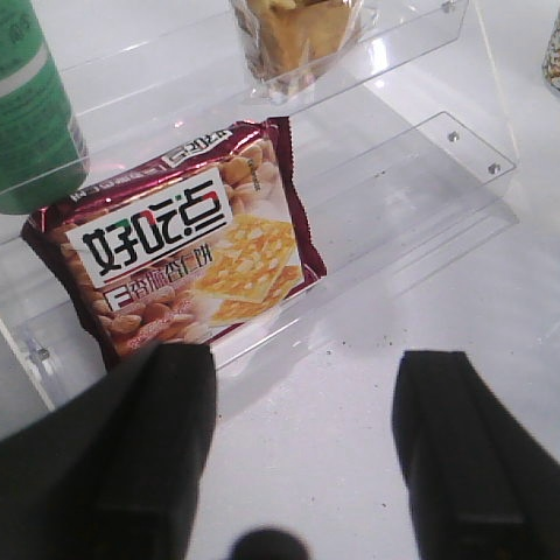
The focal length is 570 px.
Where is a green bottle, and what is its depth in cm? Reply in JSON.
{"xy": [6, 125], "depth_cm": 26.3}
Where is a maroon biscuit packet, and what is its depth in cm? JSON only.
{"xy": [187, 244], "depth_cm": 30.4}
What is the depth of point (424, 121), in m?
0.503
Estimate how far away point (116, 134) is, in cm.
49.4
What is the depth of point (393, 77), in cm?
54.7
